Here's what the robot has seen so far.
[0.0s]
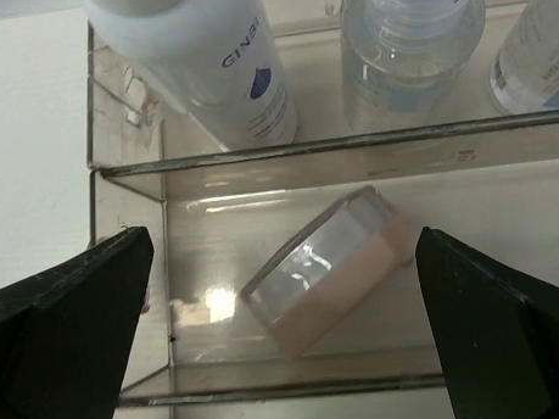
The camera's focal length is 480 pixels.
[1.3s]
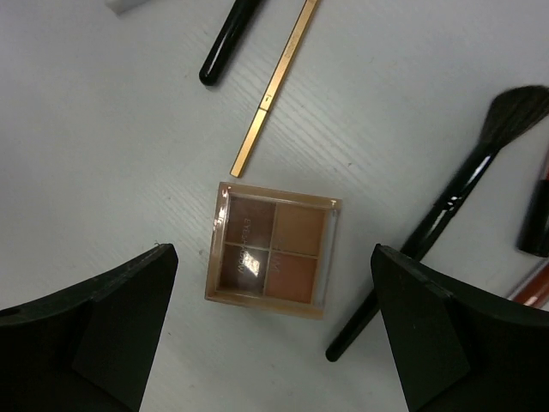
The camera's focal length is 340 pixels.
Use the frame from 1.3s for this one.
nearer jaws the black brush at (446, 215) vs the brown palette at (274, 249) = The brown palette
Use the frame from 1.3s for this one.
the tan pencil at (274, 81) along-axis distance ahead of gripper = 88 mm
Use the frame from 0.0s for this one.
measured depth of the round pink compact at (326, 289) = 162 mm
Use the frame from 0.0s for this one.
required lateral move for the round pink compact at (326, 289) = Right
